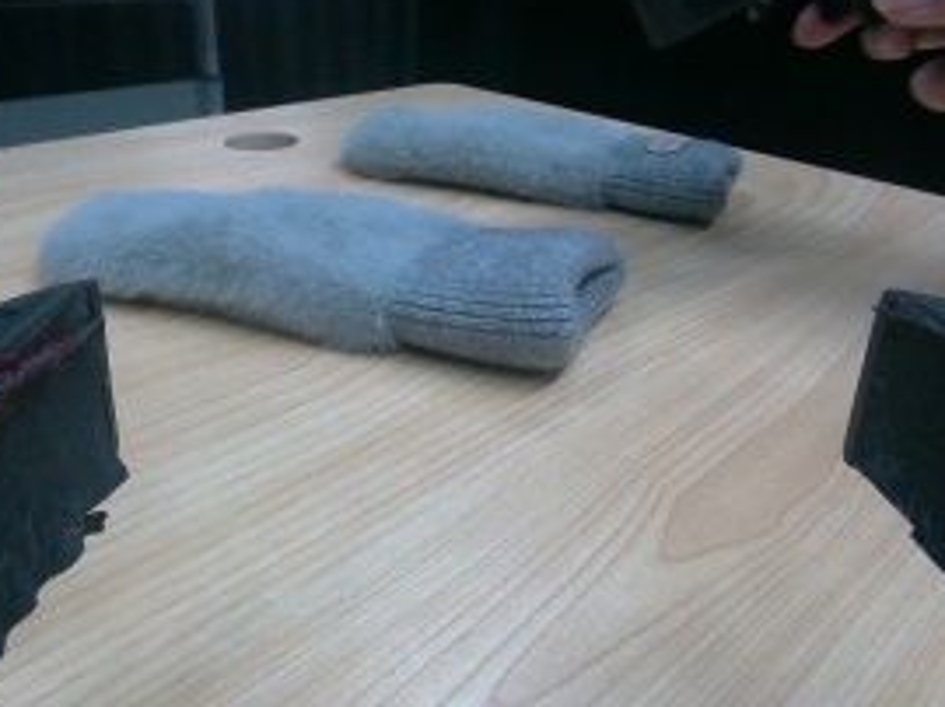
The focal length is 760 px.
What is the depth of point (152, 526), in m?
0.186
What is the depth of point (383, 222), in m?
0.304
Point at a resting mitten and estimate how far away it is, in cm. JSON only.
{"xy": [362, 274], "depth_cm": 26.7}
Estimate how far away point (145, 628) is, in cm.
15.9
